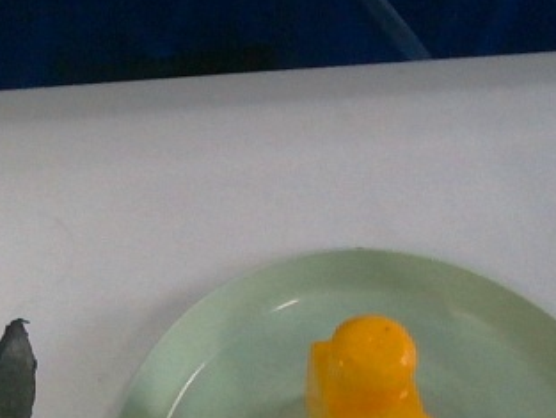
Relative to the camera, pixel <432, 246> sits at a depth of 12.8 in.
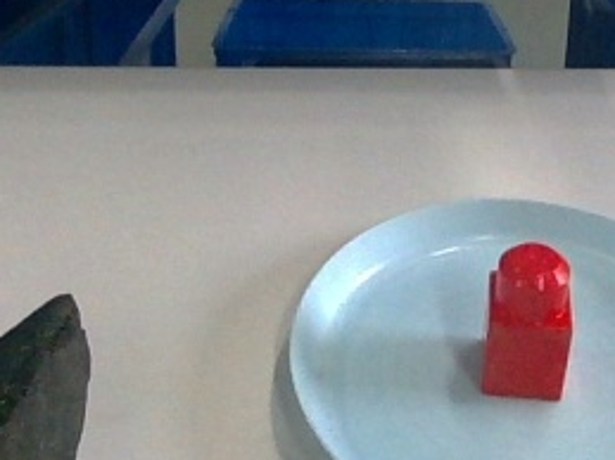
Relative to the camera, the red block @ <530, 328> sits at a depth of 13.6 in.
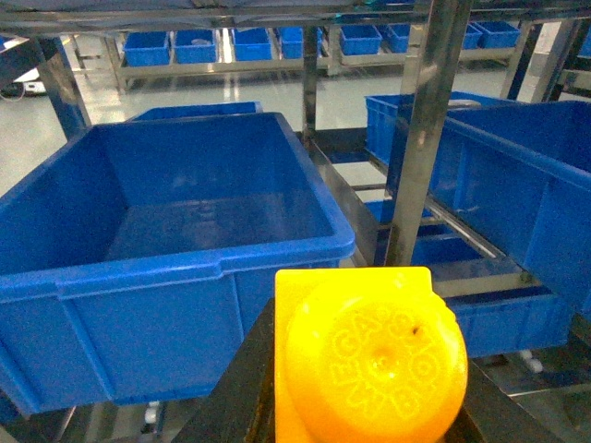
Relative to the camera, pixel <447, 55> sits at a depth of 13.8 in.
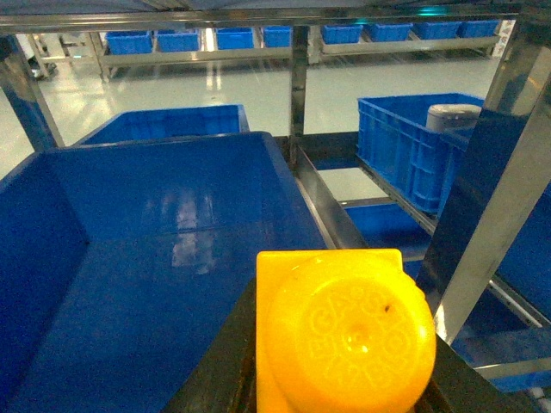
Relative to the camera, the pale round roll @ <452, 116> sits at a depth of 32.8 in.
